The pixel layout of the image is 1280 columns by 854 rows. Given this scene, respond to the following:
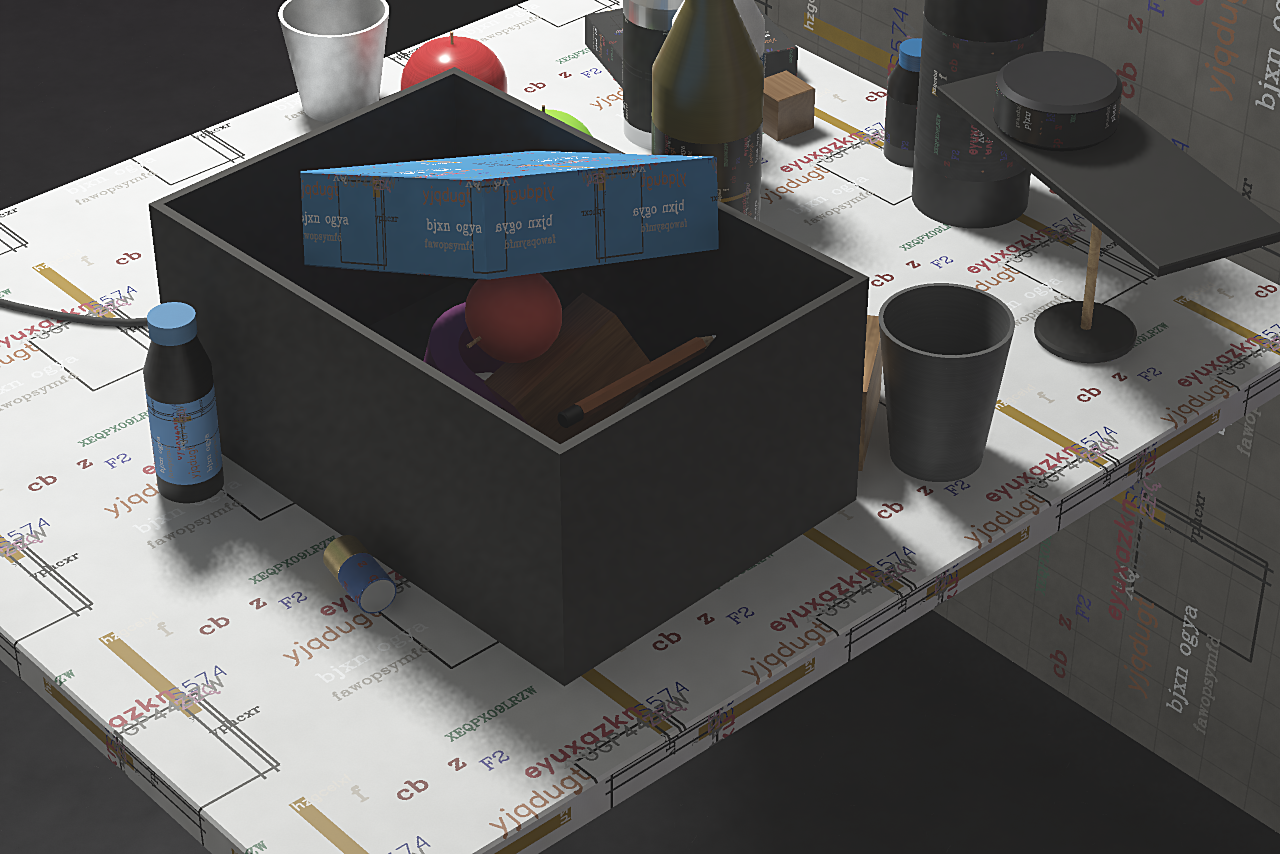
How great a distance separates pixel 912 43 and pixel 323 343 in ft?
2.08

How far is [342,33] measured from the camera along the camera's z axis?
2.20 m

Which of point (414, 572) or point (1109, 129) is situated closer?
point (414, 572)

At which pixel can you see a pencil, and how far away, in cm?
[633,381], 168.8 cm

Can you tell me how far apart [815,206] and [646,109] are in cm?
15.8

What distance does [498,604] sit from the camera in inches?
64.65

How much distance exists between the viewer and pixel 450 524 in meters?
1.64

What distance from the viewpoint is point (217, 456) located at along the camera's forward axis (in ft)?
5.80

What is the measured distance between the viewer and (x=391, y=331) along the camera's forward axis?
6.331 feet

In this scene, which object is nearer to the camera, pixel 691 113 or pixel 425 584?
pixel 425 584

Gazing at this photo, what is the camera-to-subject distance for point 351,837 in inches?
59.98

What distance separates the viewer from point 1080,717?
2.52 m

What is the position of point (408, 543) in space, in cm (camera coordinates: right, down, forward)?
(-14.2, 7.2, 168.9)

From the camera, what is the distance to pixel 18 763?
2471 millimetres

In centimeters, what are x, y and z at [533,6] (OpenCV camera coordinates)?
(-9.1, -35.8, 234.2)

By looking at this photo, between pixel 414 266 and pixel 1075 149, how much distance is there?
48.4 cm

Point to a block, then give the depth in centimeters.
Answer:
[570,371], 167.9 centimeters

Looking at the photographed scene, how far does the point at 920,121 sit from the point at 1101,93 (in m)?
0.22

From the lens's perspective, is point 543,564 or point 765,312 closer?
point 543,564
